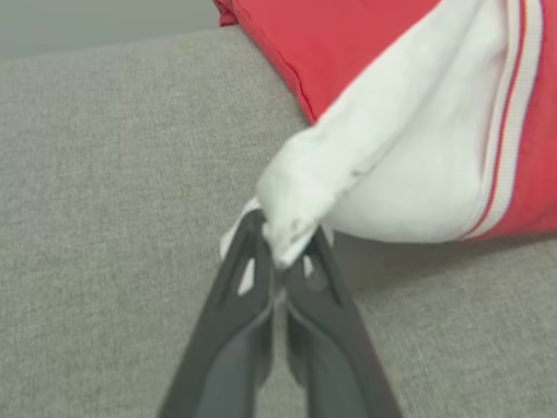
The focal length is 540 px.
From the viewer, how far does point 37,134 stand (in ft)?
0.842

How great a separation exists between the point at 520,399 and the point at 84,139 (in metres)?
0.211

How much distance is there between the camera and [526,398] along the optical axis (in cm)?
17.6

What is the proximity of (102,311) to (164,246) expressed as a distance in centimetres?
3.4

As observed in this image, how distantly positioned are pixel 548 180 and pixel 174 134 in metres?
0.160

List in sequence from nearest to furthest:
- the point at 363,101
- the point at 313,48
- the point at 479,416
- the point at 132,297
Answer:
1. the point at 363,101
2. the point at 479,416
3. the point at 132,297
4. the point at 313,48

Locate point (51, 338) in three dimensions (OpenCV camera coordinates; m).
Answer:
(-0.081, 0.046, 0.188)

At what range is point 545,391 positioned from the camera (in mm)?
178

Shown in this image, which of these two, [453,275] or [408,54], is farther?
[453,275]

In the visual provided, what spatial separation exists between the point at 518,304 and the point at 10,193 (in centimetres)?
21.2

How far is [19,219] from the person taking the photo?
0.222 m

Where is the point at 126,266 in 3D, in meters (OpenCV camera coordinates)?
(-0.059, 0.022, 0.206)

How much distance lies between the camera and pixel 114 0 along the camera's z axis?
51.6cm

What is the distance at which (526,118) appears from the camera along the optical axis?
0.610 feet

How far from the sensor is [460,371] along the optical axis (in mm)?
181

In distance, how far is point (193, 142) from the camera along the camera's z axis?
250 mm

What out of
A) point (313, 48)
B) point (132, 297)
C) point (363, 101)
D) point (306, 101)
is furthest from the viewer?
point (313, 48)

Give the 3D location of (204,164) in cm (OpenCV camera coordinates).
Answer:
(-3.4, -2.0, 24.0)

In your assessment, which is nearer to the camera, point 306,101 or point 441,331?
point 441,331

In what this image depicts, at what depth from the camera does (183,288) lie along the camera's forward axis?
7.86 inches

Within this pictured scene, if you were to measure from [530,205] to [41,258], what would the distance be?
0.607 ft

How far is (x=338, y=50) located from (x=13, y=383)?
0.224 metres

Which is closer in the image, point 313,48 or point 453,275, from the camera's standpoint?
point 453,275
